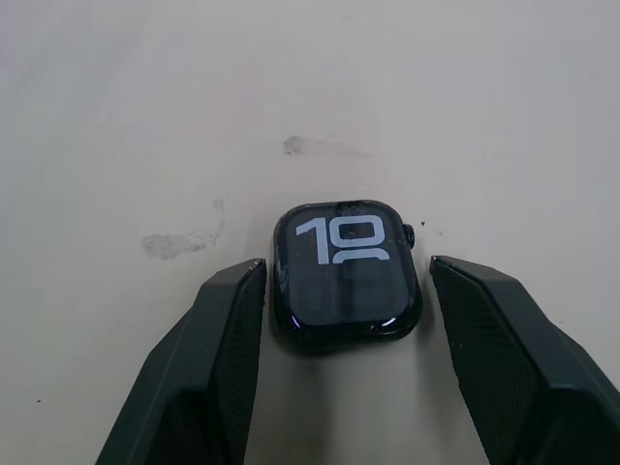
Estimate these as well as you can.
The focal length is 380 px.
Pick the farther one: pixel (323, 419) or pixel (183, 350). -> pixel (323, 419)
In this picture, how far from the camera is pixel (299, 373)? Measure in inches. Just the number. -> 3.6
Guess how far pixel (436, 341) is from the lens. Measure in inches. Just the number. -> 3.7
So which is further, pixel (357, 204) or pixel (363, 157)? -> pixel (363, 157)
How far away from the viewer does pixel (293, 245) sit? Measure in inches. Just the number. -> 3.8
